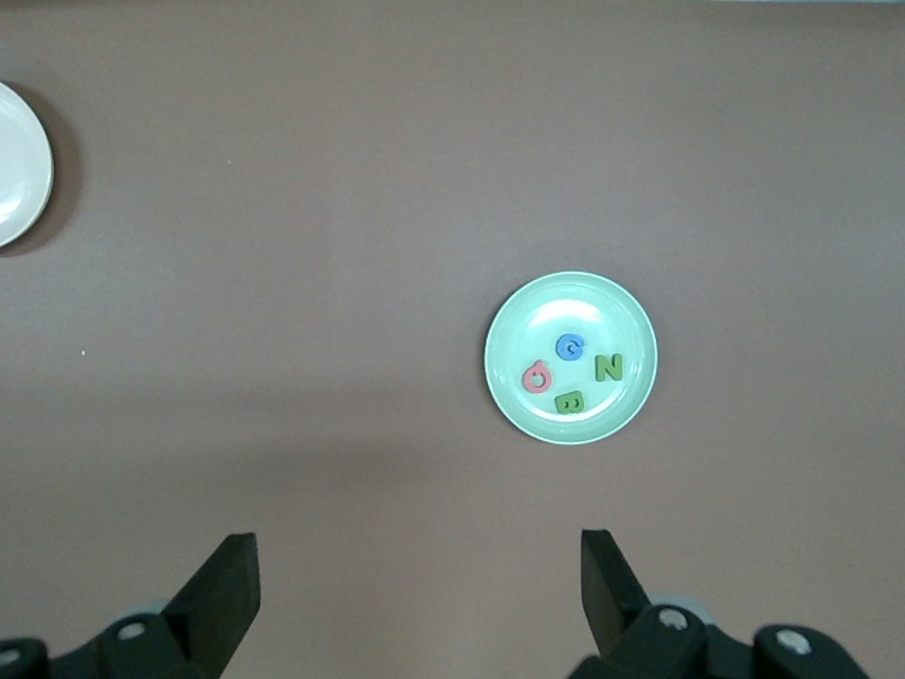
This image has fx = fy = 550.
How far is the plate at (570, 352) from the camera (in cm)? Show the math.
True size ≈ 19.6 cm
Opposite edges: (571, 272), (571, 443)
Apparent size = 443 - 272 = 171 px
Depth = focal length * true size / apparent size = 550 * 19.6 / 171 = 63.0 cm
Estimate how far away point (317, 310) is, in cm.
63.6
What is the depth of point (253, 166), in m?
0.63
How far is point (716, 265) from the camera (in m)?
0.64
